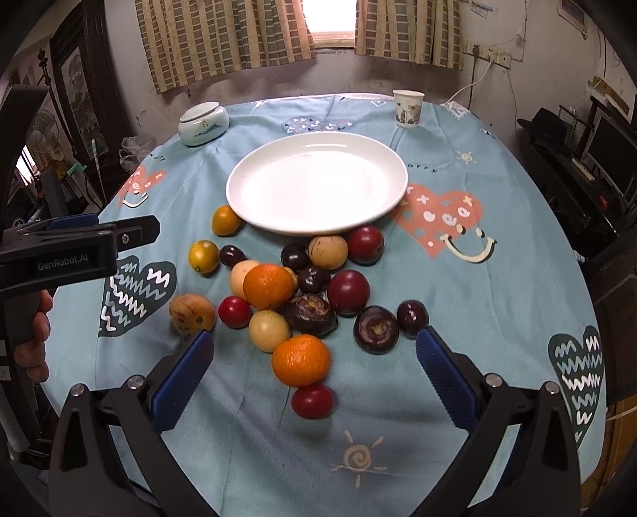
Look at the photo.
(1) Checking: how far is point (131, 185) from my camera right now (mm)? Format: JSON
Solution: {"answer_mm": 404}
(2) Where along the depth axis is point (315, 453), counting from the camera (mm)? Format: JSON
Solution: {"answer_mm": 152}
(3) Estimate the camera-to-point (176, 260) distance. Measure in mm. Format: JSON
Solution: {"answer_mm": 289}
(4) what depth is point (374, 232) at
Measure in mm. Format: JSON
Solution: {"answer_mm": 246}
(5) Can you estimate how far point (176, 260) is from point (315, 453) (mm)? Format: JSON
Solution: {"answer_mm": 278}
